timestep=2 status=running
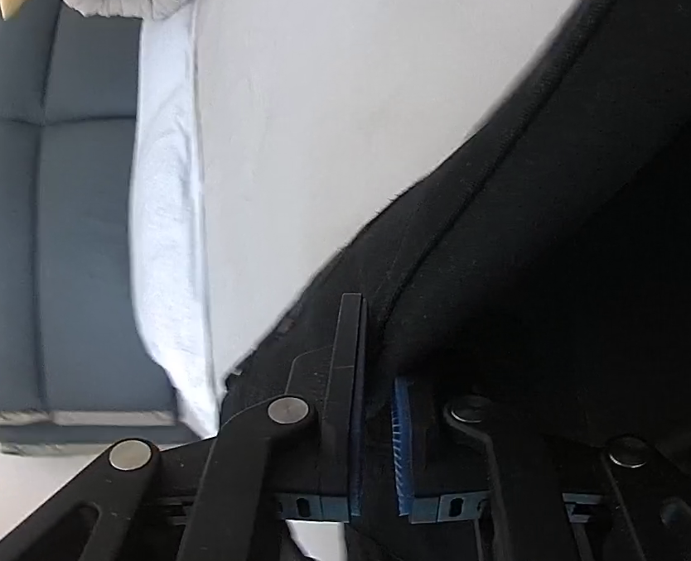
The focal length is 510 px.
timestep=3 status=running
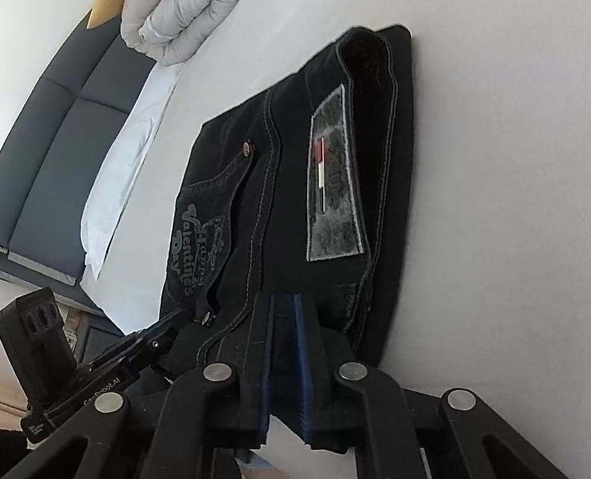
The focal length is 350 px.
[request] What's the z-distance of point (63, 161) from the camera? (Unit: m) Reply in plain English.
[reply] The estimated depth of point (63, 161) from the camera is 1.44 m.
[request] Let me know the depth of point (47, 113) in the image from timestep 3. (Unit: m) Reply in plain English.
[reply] Relative to the camera, point (47, 113) in the image from timestep 3 sits at a depth of 1.41 m.
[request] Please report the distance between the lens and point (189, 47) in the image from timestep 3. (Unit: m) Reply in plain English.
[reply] From the lens, point (189, 47) in the image from timestep 3 is about 1.19 m away.
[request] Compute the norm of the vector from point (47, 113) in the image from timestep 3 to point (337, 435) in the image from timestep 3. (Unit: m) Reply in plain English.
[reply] distance from point (47, 113) in the image from timestep 3 to point (337, 435) in the image from timestep 3 is roughly 1.99 m
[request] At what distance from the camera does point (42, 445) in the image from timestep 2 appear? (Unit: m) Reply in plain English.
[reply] From where the picture was taken, point (42, 445) in the image from timestep 2 is about 1.41 m away.
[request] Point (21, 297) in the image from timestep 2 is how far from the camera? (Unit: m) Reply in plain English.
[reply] The distance from the camera to point (21, 297) in the image from timestep 2 is 1.46 m.
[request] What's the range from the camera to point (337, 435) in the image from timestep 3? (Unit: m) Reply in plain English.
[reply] Measured from the camera, point (337, 435) in the image from timestep 3 is 0.07 m away.
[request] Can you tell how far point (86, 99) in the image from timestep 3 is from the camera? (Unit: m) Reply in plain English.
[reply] Along the camera's viewing axis, point (86, 99) in the image from timestep 3 is 1.52 m out.
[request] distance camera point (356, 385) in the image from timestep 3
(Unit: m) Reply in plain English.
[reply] Judging by eye, point (356, 385) in the image from timestep 3 is 0.08 m from the camera.
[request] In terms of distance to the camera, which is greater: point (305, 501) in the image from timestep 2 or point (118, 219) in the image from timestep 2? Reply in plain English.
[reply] Looking at point (305, 501) in the image from timestep 2 and point (118, 219) in the image from timestep 2, the one further back is point (118, 219) in the image from timestep 2.
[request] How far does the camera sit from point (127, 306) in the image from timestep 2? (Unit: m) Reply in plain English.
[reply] Point (127, 306) in the image from timestep 2 has a depth from the camera of 1.54 m.
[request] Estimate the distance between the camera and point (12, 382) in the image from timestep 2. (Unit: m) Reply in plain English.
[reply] In camera coordinates, point (12, 382) in the image from timestep 2 has a depth of 1.41 m.
